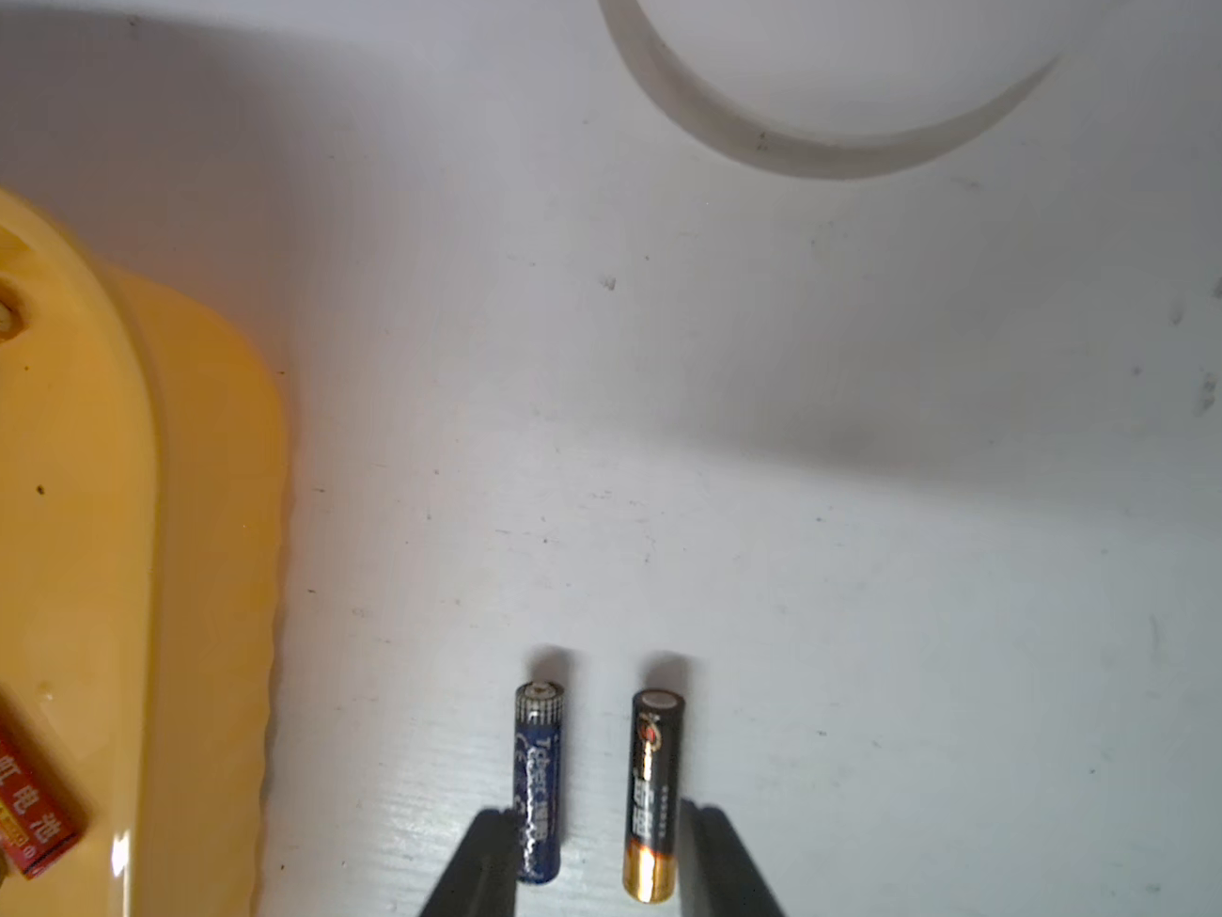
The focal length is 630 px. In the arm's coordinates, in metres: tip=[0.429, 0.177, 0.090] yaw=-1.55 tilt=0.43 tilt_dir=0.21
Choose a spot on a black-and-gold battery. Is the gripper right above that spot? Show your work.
Black-and-gold battery: at (653, 791)
Where the gripper would land: (615, 666)
Error right in the image ≈ 0.010 m
Error up in the image ≈ -0.026 m
Image right, in the arm's axes = (cos(yaw), sin(yaw)) = (cos(-1.55), sin(-1.55)) = (0.021, -1.000)
Image up, in the arm's axes = (-sin(yaw), cos(yaw)) = (1.000, 0.021)
Move = error right × image right + error up × image up = 0.010 × (0.021, -1.000) + (-0.026) × (1.000, 0.021) = (-0.026, -0.011) m
Goal = tip + move = (0.429, 0.177) + (-0.026, -0.011) = (0.403, 0.166) m
Length of the move = √((-0.026)² + (-0.011)²) = 0.028 m
Lined up (within 0.02 m)? 0.028 ≥ 0.02, so no
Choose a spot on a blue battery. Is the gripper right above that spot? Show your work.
Blue battery: at (539, 780)
Where the gripper would land: (615, 666)
Error right in the image ≈ -0.020 m
Error up in the image ≈ -0.025 m
Image right, in the arm's axes = (cos(yaw), sin(yaw)) = (cos(-1.55), sin(-1.55)) = (0.021, -1.000)
Image up, in the arm's axes = (-sin(yaw), cos(yaw)) = (1.000, 0.021)
Move = error right × image right + error up × image up = -0.020 × (0.021, -1.000) + (-0.025) × (1.000, 0.021) = (-0.025, 0.019) m
Goal = tip + move = (0.429, 0.177) + (-0.025, 0.019) = (0.404, 0.196) m
Length of the move = √((-0.025)² + 0.019²) = 0.031 m
Lined up (within 0.02 m)? 0.031 ≥ 0.02, so no
